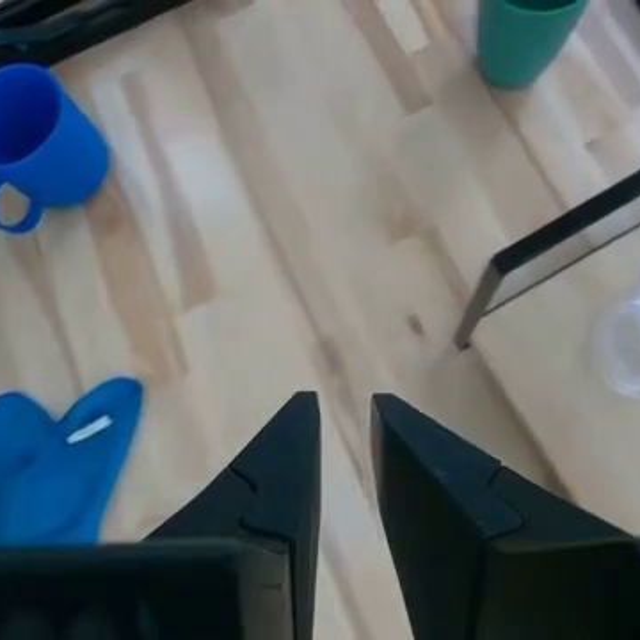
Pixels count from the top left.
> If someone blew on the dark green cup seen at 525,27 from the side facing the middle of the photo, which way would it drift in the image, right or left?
right
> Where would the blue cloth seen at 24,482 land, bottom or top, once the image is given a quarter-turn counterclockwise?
bottom
